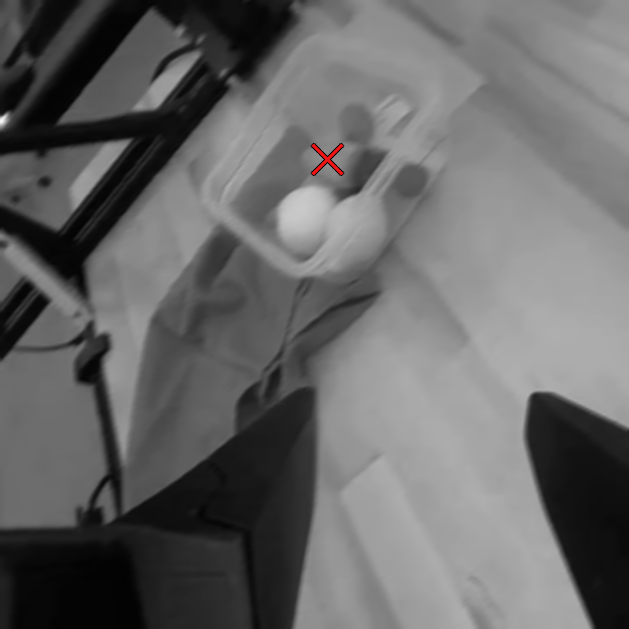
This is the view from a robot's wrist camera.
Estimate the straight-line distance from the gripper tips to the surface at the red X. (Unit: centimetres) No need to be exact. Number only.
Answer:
36
